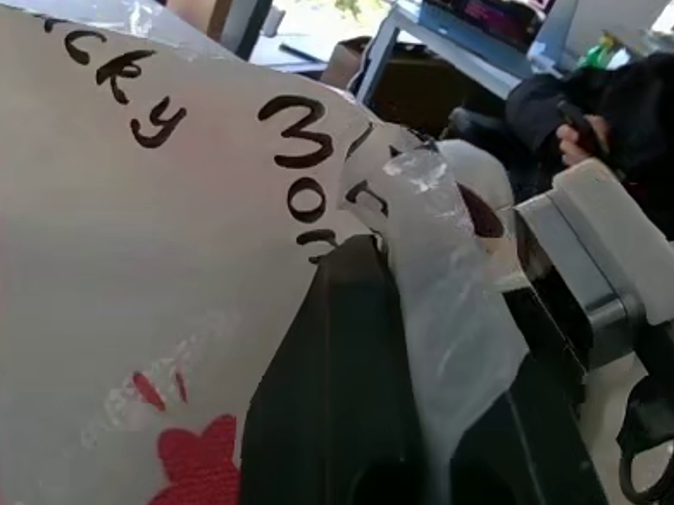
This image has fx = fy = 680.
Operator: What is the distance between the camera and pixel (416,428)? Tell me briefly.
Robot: 6.4 centimeters from the camera.
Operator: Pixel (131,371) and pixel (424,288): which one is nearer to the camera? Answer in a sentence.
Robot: Pixel (424,288) is closest.
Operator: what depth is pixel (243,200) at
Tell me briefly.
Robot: Depth: 11.1 centimeters.
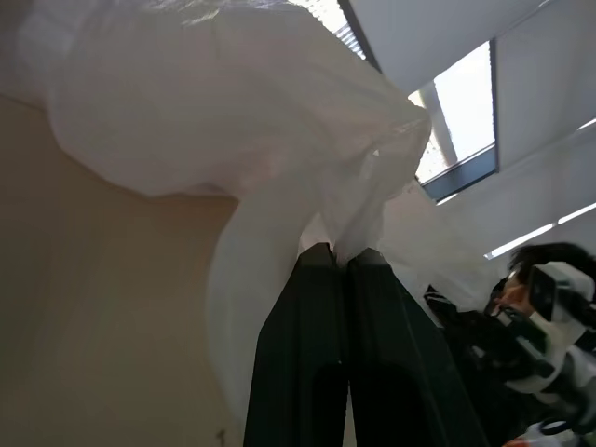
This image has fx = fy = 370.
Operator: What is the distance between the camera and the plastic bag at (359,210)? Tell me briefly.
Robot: 8.9 centimeters from the camera.
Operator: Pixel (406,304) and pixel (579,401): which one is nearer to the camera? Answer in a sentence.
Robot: Pixel (406,304) is closest.
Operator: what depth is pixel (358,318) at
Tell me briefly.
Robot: Depth: 6.7 centimeters.
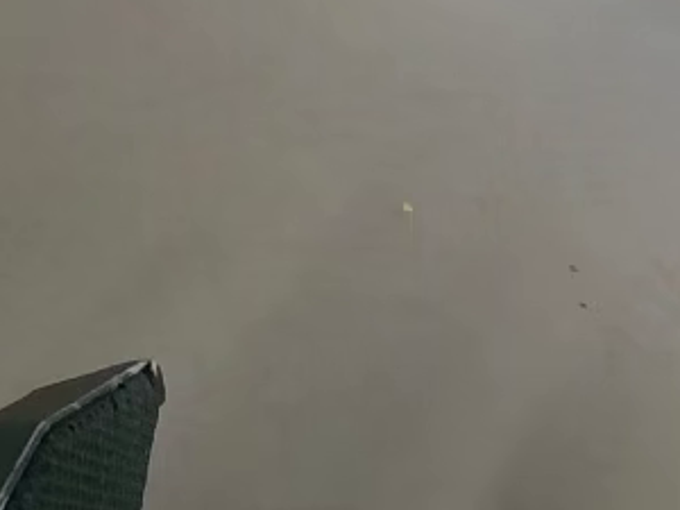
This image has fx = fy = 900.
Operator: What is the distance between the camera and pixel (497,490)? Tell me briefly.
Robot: 17.9 centimeters from the camera.
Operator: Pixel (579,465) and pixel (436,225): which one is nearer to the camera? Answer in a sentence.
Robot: Pixel (579,465) is closest.
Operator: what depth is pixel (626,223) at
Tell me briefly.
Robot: Depth: 24.0 centimeters.
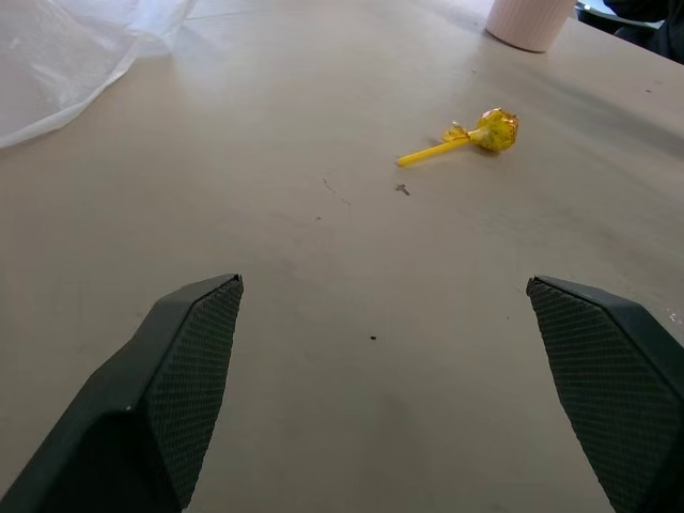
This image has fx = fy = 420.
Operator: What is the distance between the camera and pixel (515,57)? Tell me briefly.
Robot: 39.9 centimeters from the camera.
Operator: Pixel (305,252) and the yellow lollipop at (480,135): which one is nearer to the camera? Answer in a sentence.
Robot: Pixel (305,252) is closest.
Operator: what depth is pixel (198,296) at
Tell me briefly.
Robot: Depth: 8.0 centimeters.
